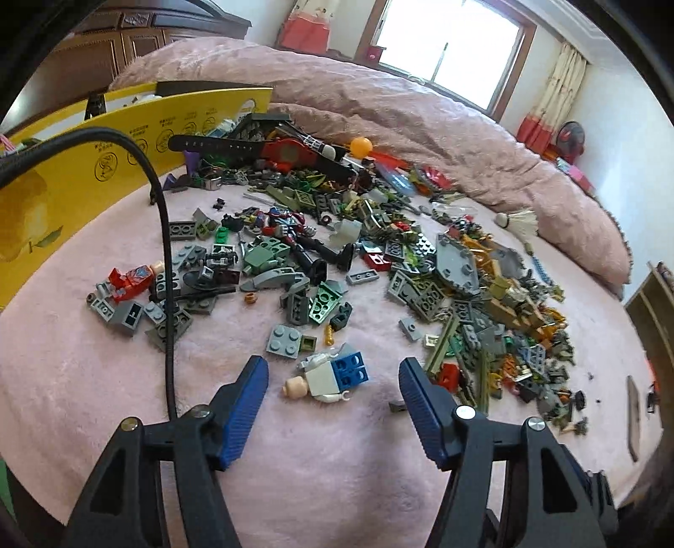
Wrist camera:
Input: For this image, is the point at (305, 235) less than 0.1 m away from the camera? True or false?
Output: False.
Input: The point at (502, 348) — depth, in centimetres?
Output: Roughly 15.2 cm.
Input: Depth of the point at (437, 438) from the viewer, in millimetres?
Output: Roughly 66 mm.
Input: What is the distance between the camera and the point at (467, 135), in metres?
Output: Roughly 0.458 m.
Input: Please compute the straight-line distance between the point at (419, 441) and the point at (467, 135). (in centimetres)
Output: Roughly 61.9 cm.
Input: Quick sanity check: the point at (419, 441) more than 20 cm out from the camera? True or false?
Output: False.
